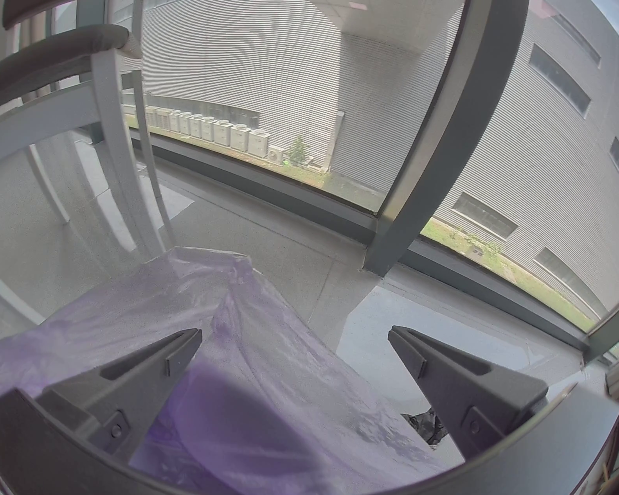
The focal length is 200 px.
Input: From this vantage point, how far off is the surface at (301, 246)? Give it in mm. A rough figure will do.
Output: 541 mm or so.
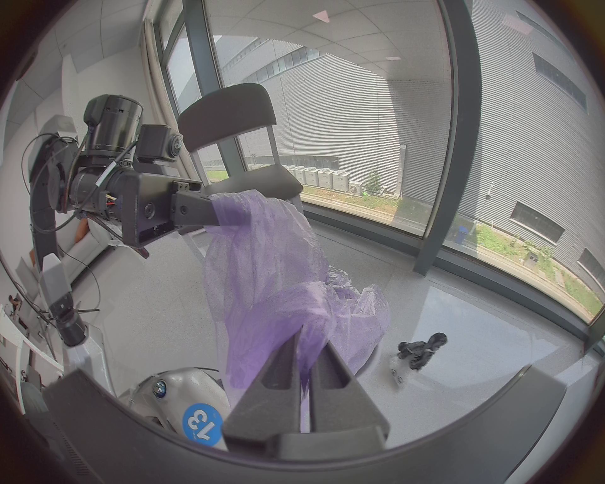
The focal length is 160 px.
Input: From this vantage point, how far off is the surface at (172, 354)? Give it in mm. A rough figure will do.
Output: 507 mm or so.
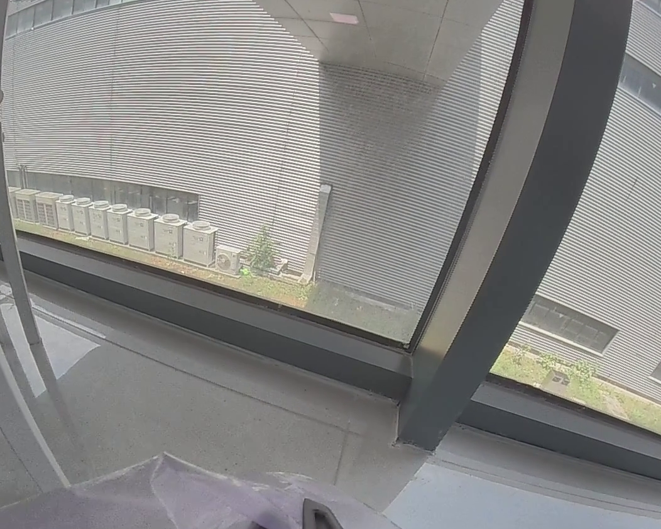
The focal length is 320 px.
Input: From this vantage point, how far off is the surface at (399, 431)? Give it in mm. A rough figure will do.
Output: 458 mm or so.
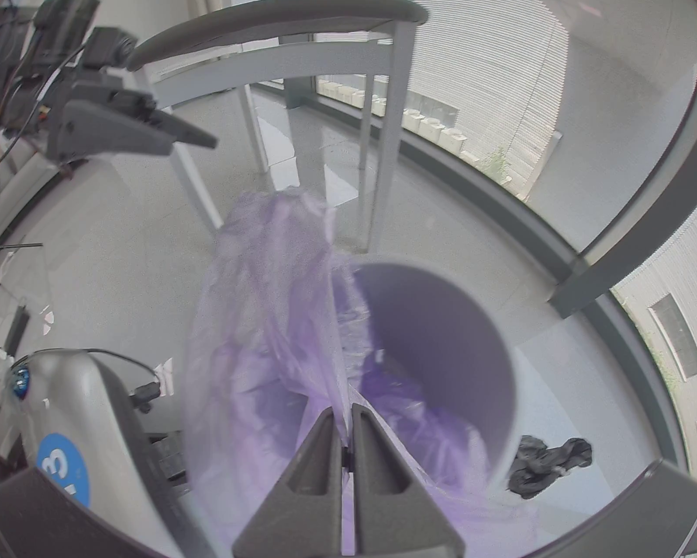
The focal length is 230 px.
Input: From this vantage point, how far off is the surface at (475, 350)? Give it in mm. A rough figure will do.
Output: 192 mm or so.
